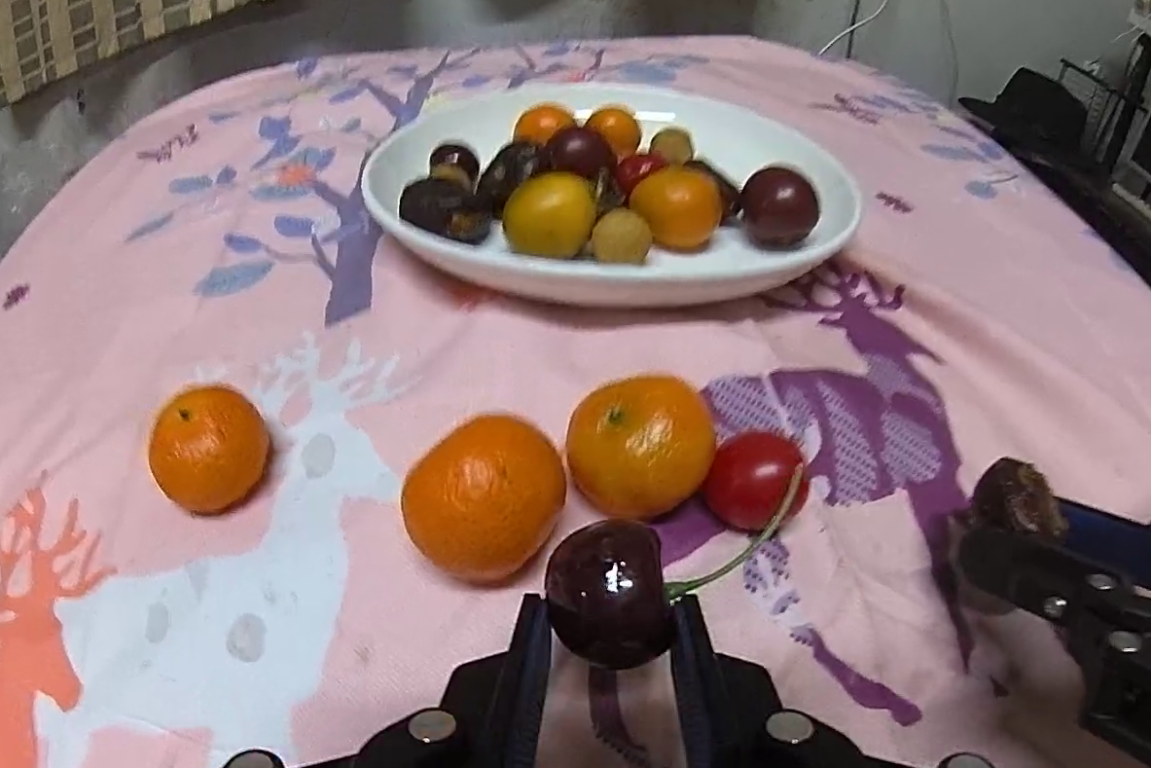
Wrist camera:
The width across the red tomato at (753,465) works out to 2 centimeters.
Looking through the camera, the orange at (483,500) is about 14 centimeters away.
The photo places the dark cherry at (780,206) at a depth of 25 centimeters.
